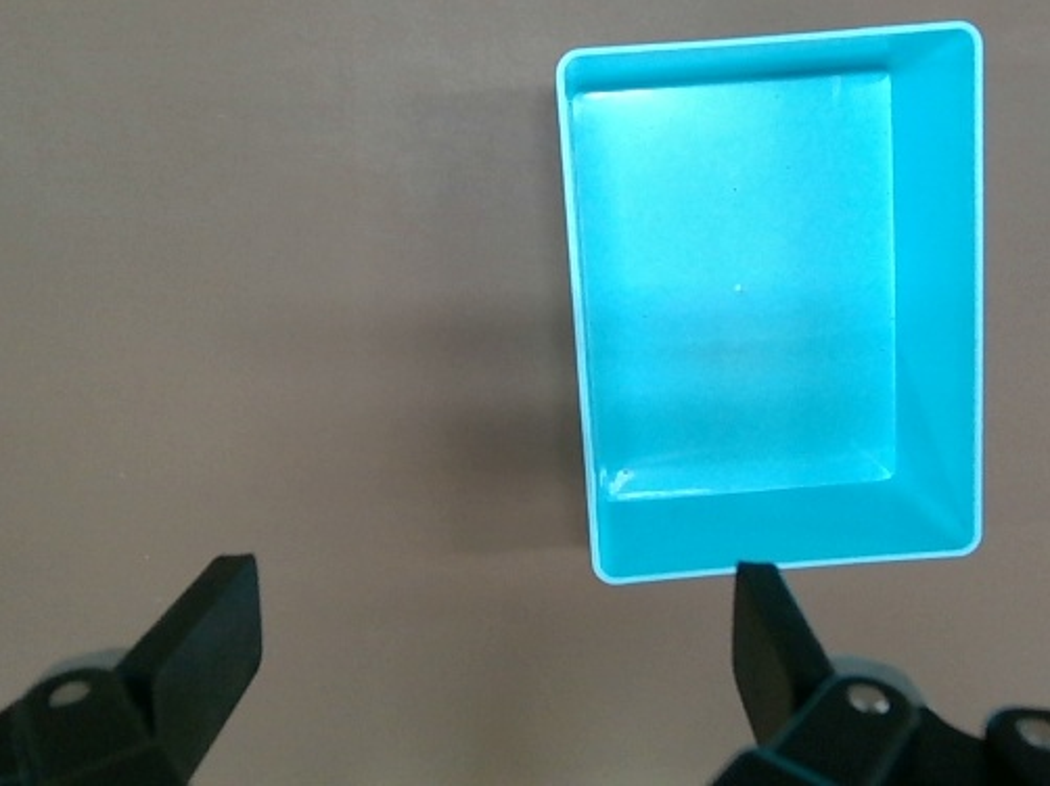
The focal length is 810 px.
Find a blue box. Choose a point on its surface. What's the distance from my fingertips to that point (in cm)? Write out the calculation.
Where the fingertips would meet: at (504, 582), depth ≈ 16.4 cm
Blue box: at (777, 191), depth ≈ 56.2 cm
Ahead = object depth − fingertip depth = 56.2 − 16.4 = 39.8 cm
Right of the fingertips ≈ 16.3 cm
Down from the fingertips ≈ -12.7 cm
Straight-line distance = √(ahead² + right² + down²) = √(39.8² + 16.3² + (-12.7)²) = 44.8 cm
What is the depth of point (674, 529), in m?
0.55
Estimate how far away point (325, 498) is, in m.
0.59
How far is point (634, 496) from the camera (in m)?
0.59
